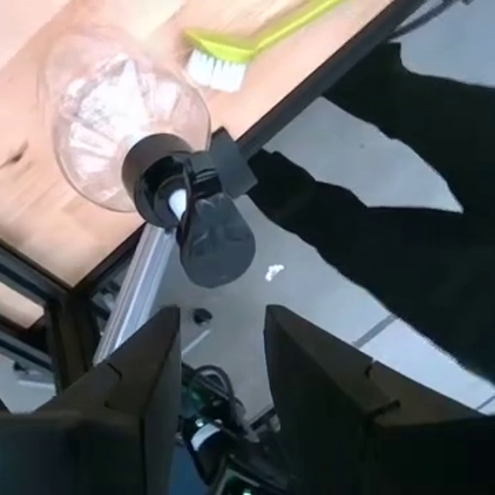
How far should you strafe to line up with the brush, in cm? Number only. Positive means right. +1.5
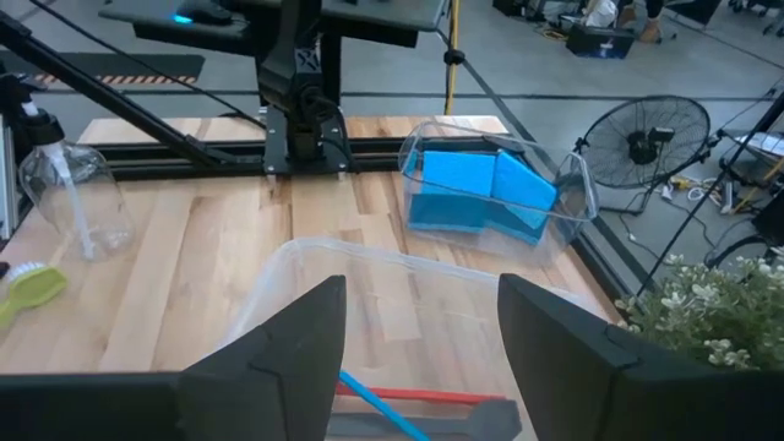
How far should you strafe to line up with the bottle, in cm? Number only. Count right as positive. -33.3
